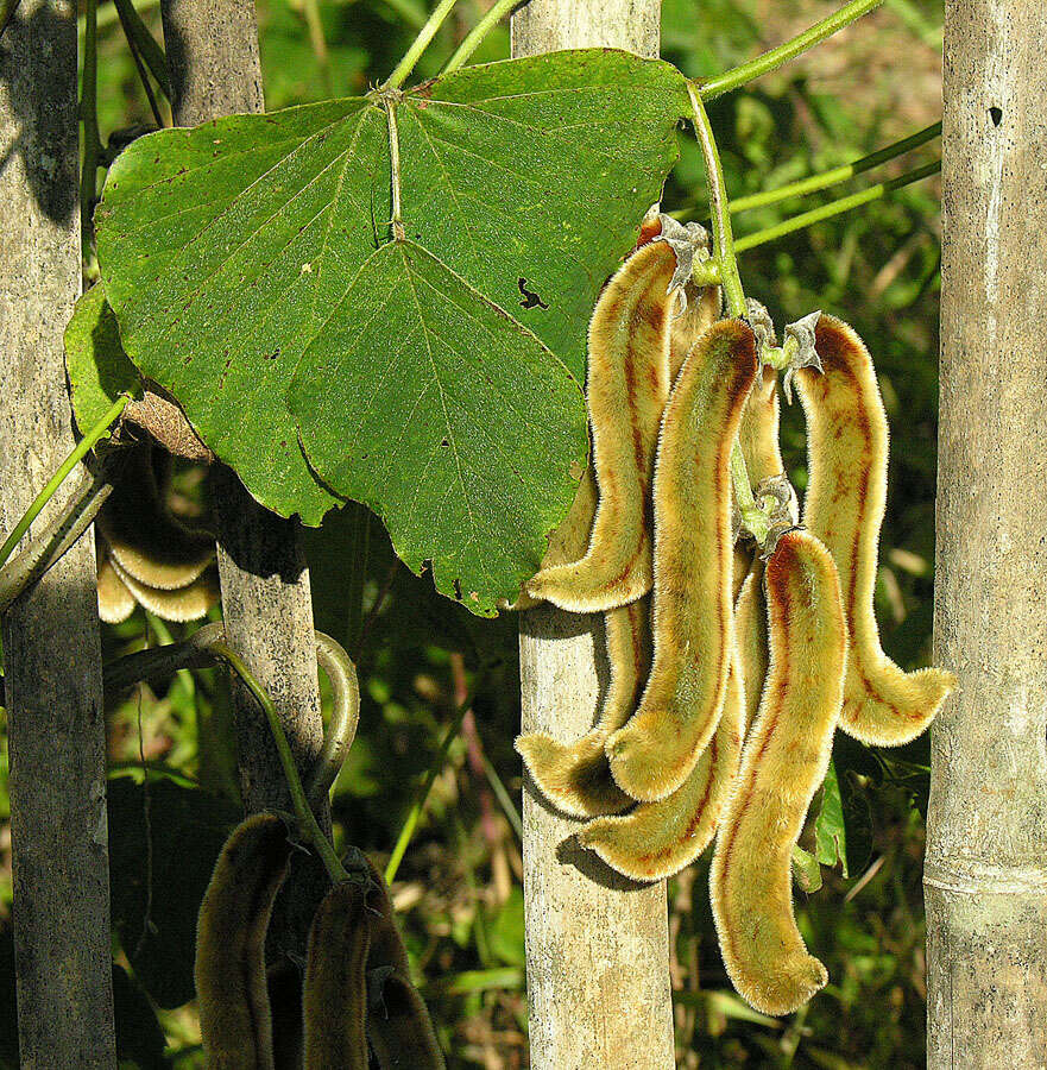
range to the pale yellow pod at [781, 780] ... 0.347 m
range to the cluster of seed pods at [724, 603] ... 0.343 m
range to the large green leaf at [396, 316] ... 0.359 m
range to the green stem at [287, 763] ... 0.397 m
